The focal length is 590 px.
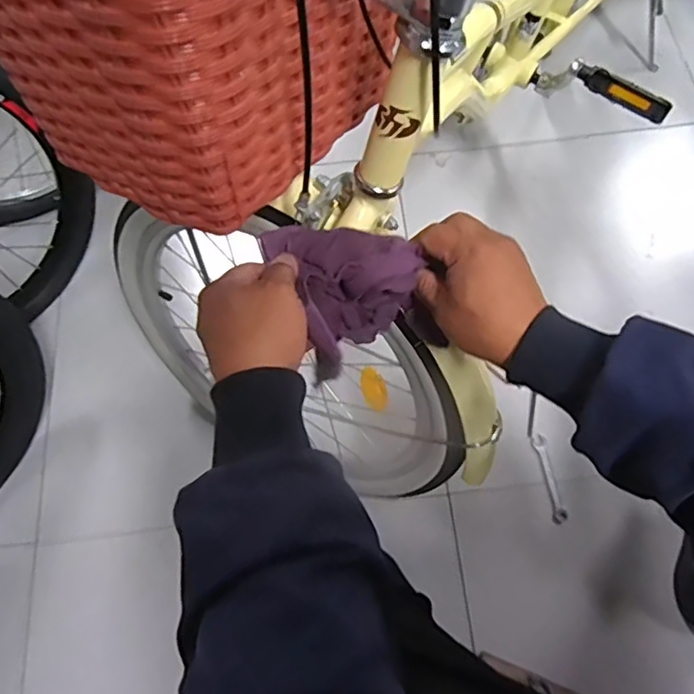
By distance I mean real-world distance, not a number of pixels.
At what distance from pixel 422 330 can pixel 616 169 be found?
747 mm

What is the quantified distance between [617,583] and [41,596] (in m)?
0.813

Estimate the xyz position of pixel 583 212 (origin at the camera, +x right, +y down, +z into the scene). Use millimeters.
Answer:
(412, -235, 1004)

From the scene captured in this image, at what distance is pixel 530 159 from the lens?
1051 millimetres

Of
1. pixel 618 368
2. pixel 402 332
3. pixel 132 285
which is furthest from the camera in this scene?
pixel 132 285

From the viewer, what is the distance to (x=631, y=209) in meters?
1.011

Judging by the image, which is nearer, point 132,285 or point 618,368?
point 618,368

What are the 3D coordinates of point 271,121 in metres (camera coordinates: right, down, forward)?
(-0.050, -0.150, 0.380)

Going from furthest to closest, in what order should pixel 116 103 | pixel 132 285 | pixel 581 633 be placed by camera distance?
pixel 581 633
pixel 132 285
pixel 116 103

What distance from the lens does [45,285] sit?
37.19 inches

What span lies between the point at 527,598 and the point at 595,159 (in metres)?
0.747

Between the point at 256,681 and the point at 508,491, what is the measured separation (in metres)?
0.653

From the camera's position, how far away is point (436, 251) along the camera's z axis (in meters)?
0.443

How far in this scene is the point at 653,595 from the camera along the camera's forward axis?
829 millimetres

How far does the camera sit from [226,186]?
0.374 meters

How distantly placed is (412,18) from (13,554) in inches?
35.26

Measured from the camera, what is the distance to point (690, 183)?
1.010 m

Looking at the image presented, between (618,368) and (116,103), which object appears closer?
(116,103)

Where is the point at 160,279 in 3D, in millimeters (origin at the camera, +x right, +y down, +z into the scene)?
(-227, -85, 725)

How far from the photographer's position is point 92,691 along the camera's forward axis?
89.1 cm

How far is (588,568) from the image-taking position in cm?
85.6

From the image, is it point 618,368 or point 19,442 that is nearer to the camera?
point 618,368

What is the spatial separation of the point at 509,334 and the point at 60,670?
833 mm
